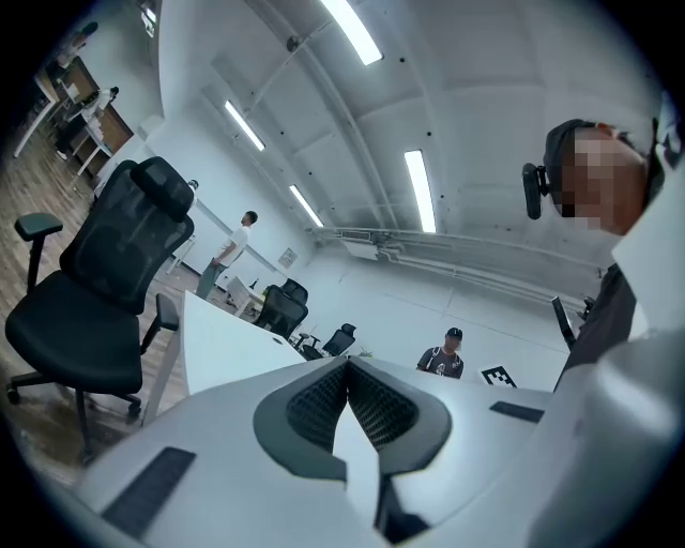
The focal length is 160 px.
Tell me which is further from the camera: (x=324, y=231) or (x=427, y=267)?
(x=324, y=231)

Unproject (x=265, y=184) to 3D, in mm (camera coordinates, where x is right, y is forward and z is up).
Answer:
(-2186, 3858, 2479)

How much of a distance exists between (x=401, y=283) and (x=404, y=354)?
1456 millimetres

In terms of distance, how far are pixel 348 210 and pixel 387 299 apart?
232.4cm

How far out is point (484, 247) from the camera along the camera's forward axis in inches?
90.95

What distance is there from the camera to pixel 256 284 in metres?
4.337

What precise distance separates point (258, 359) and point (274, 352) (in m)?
0.160

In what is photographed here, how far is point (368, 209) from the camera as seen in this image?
3.461 meters

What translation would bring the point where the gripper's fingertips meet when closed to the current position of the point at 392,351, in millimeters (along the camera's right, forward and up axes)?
(798, 2472, -1278)

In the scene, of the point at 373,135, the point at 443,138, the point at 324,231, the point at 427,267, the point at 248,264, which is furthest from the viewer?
the point at 324,231

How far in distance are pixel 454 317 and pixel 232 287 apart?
11.856ft

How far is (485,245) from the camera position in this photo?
7.564 ft

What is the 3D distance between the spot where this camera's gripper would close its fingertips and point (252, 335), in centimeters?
70.5

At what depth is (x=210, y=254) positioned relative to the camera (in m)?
3.291

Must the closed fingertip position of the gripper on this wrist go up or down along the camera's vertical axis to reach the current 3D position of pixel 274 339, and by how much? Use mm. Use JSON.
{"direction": "down", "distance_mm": 296}

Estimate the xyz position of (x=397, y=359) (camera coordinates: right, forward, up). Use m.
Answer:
(0.871, 2.462, -1.418)

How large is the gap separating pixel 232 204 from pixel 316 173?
7.318ft

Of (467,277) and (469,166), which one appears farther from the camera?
(467,277)

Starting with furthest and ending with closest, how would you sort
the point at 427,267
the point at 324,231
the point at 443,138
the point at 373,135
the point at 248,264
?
the point at 324,231
the point at 248,264
the point at 427,267
the point at 373,135
the point at 443,138

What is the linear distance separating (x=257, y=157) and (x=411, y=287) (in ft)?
15.540

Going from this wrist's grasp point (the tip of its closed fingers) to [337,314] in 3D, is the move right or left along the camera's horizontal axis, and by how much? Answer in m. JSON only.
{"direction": "left", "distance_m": 0.186}

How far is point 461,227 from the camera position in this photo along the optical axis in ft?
8.598

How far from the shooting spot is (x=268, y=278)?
180.28 inches

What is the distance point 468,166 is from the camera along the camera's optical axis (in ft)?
5.757

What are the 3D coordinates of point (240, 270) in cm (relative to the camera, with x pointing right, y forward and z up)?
(-285.0, 394.0, 11.7)

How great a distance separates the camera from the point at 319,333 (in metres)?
3.510

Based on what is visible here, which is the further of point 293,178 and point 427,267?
point 293,178
